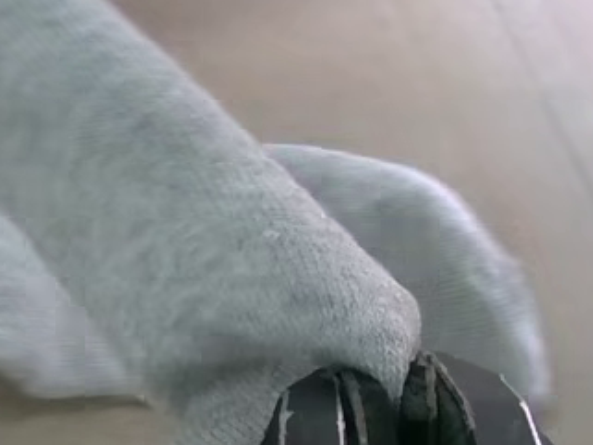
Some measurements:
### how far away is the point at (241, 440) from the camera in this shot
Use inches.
3.8

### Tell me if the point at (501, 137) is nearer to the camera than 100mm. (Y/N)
N.

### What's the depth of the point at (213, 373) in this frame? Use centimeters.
9.9

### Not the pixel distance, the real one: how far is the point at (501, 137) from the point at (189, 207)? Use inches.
5.8

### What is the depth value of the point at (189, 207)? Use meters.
0.105

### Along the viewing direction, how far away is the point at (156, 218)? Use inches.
4.2

